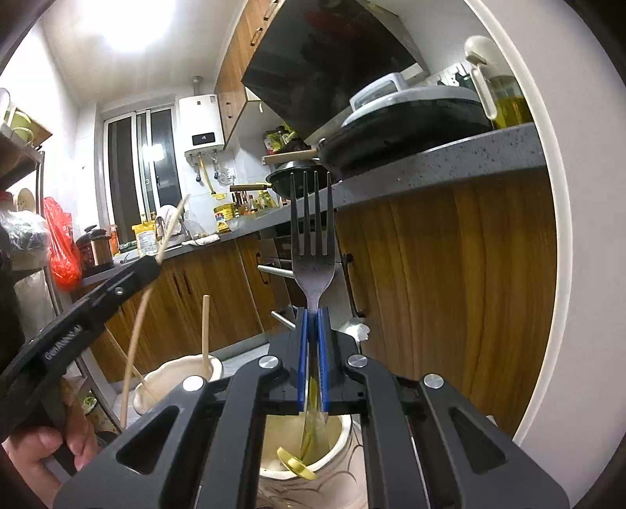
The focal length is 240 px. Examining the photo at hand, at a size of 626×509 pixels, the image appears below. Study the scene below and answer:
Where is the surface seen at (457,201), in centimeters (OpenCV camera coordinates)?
(18.8, -7.2, 26.2)

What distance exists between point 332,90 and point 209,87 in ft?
5.051

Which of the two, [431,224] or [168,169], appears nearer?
[431,224]

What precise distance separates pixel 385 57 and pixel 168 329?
1777mm

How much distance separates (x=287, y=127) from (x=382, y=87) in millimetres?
1275

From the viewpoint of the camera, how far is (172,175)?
5.994 feet

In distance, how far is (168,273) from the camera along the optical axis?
1.257 metres

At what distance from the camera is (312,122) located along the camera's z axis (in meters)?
1.203

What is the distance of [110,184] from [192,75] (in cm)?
125.0

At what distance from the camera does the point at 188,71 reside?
1.488 m

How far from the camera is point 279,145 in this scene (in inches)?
60.41

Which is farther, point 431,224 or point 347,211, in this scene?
point 347,211

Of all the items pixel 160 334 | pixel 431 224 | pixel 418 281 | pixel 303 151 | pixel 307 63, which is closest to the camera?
pixel 431 224

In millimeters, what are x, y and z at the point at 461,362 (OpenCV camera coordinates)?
(245, 172, 308)

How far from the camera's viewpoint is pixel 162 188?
179.0cm

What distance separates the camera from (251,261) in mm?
1434

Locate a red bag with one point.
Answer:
[58,239]

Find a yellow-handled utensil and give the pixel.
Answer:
(294, 466)

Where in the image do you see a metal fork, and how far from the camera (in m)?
[313, 269], 0.125 m

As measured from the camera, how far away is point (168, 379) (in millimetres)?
165
